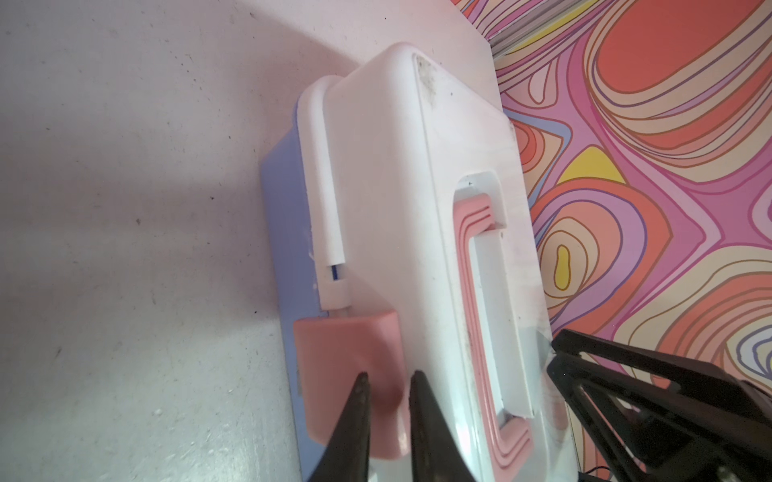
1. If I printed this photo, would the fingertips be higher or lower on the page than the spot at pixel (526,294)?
In the photo, the fingertips appear lower than the spot at pixel (526,294).
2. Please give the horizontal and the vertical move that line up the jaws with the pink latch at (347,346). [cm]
Shift 1.5 centimeters left and 0.6 centimeters up.
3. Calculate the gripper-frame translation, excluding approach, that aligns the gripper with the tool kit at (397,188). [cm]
0.4 centimeters right and 5.7 centimeters up, then it's aligned.
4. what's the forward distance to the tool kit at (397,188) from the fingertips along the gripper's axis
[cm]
The tool kit at (397,188): 3.8 centimeters.
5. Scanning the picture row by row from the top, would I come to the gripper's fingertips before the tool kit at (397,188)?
No.
